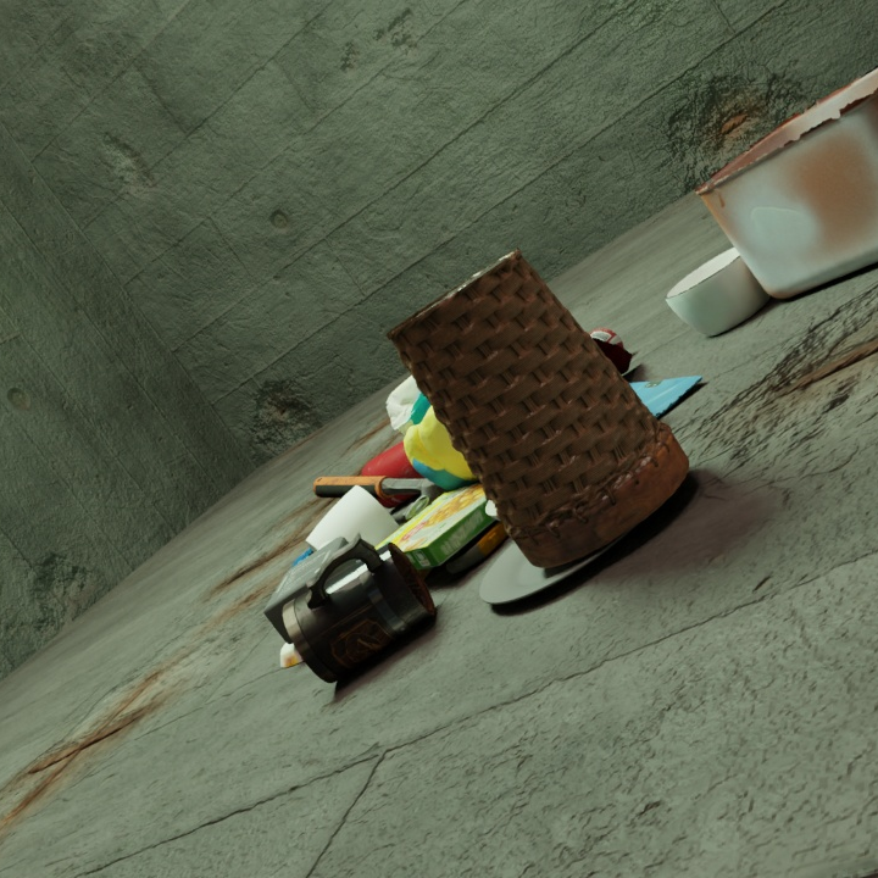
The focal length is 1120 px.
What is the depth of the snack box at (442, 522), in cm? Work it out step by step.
Endpoints: (377, 547), (481, 486)
Actual size ≈ 11.9 cm
Apparent size = √((481 - 377)² + (547 - 486)²) = 121 px
Distance = focal length · actual size / apparent size = 1120 · 11.9 / 121 = 110.1 cm
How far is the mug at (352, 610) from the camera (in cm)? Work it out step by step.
Endpoints: (285, 647), (412, 563)
Actual size ≈ 13.0 cm
Apparent size = √((412 - 285)² + (647 - 563)²) = 152 px
Distance = focal length · actual size / apparent size = 1120 · 13.0 / 152 = 95.8 cm
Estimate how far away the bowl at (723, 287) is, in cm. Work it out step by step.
Endpoints: (680, 319), (751, 271)
Actual size ≈ 9.6 cm
Apparent size = √((751 - 680)² + (319 - 271)²) = 86 px
Distance = focal length · actual size / apparent size = 1120 · 9.6 / 86 = 125.0 cm
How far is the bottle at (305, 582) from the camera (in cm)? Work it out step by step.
Endpoints: (358, 536), (284, 640)
Actual size ≈ 13.6 cm
Apparent size = √((358 - 284)² + (640 - 536)²) = 128 px
Distance = focal length · actual size / apparent size = 1120 · 13.6 / 128 = 119.0 cm
